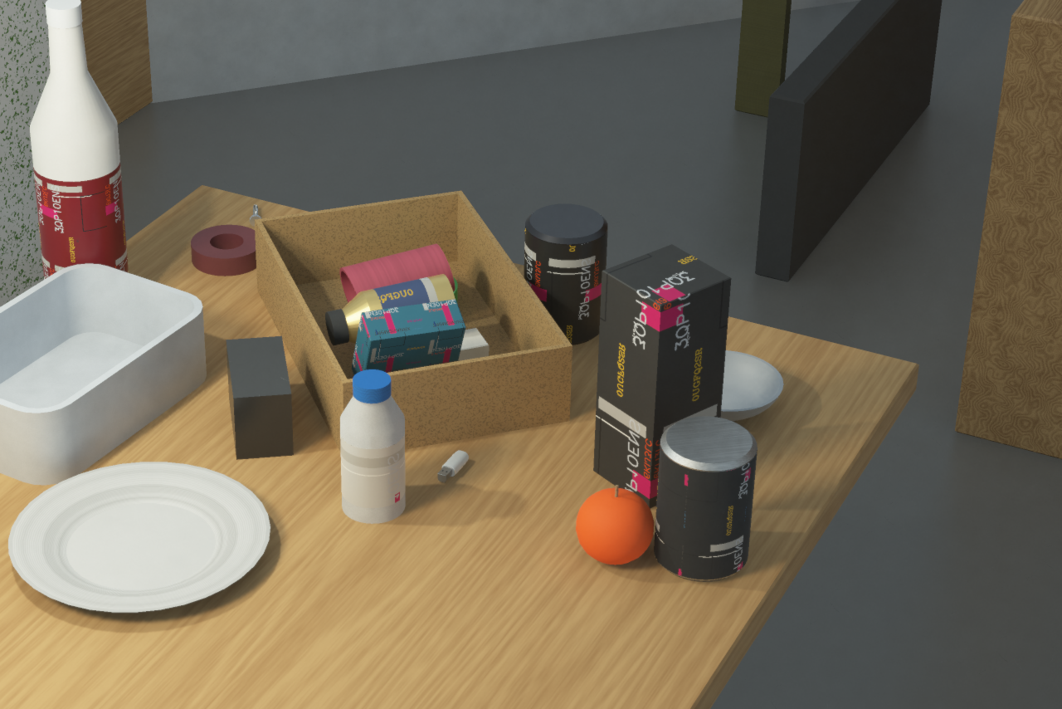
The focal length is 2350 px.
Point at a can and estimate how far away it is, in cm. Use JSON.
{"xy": [704, 498], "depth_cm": 177.4}
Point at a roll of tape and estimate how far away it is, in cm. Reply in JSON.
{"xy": [224, 250], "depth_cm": 222.1}
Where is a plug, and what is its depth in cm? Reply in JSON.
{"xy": [452, 466], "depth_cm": 193.1}
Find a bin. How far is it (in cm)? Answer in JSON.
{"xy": [78, 349], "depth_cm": 209.0}
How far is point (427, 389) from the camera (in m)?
1.946
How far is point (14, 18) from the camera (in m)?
2.311
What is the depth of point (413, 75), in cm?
489.6
